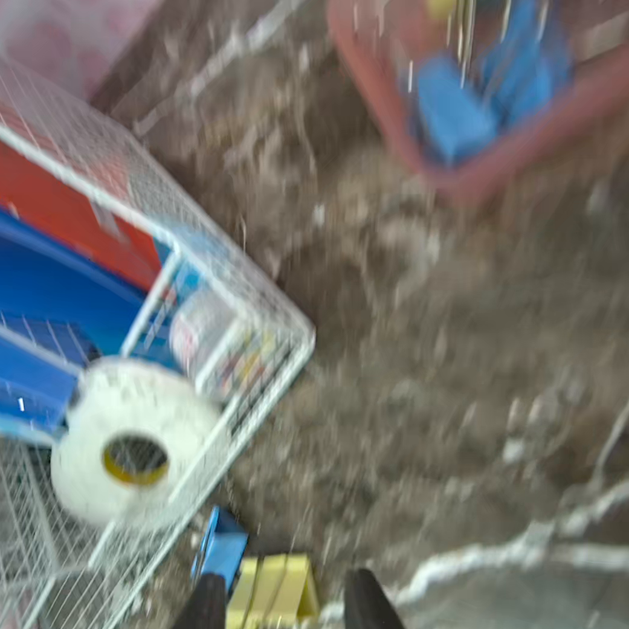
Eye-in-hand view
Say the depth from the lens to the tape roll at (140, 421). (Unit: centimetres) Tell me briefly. Estimated at 24.3 centimeters.
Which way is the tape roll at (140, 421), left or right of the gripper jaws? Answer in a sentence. I'd say left.
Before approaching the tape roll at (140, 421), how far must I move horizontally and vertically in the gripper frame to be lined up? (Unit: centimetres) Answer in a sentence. You'd move 8.5 centimeters left and 4.9 centimeters down.
